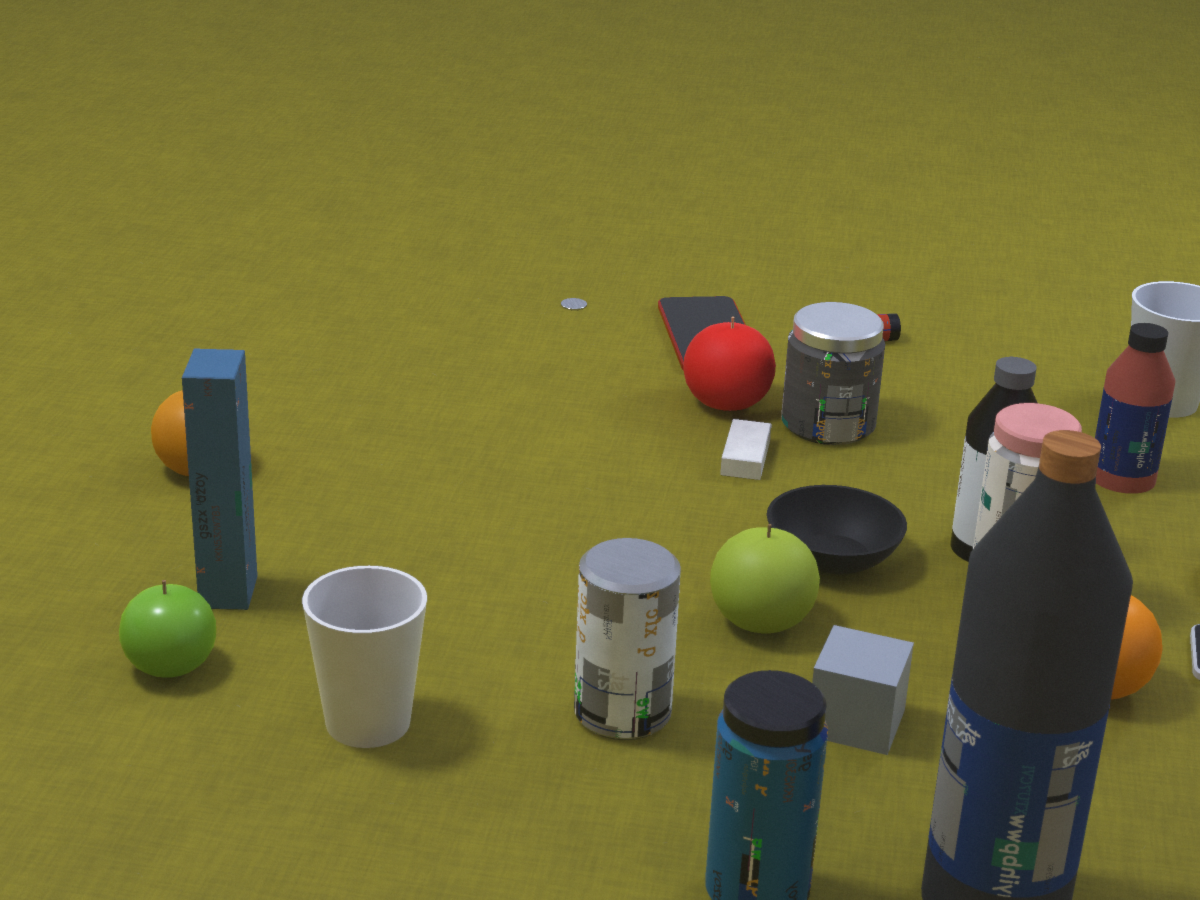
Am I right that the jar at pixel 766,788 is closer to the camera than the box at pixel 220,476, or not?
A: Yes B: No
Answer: A
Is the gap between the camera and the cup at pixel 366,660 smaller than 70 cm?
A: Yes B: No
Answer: B
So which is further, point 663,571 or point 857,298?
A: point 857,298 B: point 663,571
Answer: A
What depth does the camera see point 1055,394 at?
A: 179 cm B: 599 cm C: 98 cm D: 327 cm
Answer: A
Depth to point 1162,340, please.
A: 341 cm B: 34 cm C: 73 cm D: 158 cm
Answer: D
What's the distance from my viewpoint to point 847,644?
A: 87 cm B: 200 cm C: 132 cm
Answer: C
